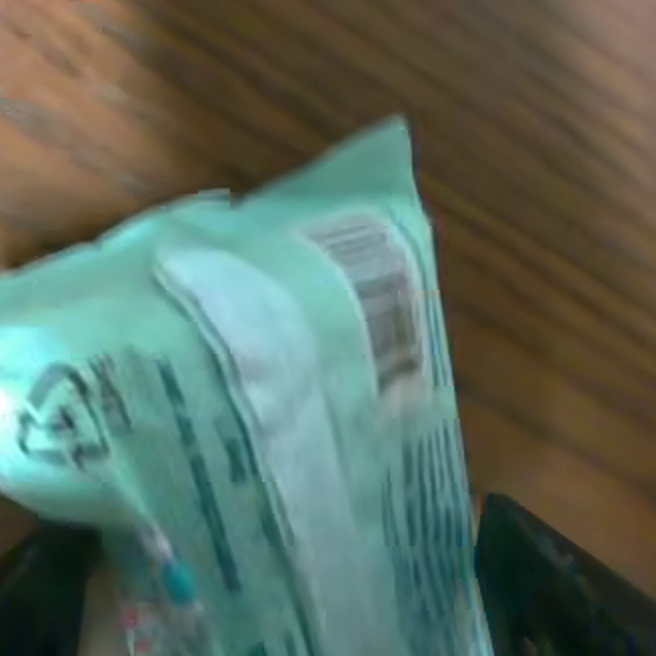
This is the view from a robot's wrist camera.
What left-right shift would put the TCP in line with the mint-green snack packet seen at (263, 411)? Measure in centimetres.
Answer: right by 0.1
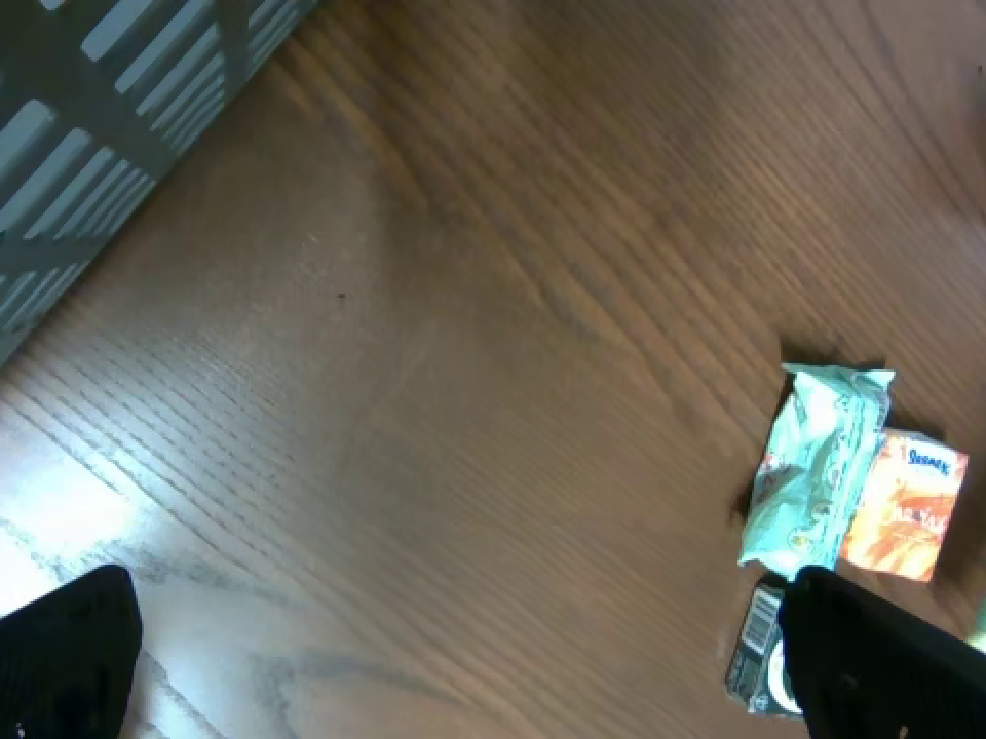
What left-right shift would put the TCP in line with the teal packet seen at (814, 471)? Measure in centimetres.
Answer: right by 18.0
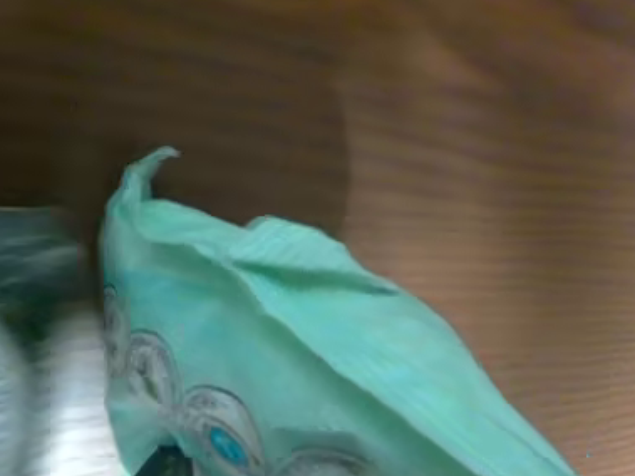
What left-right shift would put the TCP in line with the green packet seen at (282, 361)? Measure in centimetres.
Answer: right by 0.3
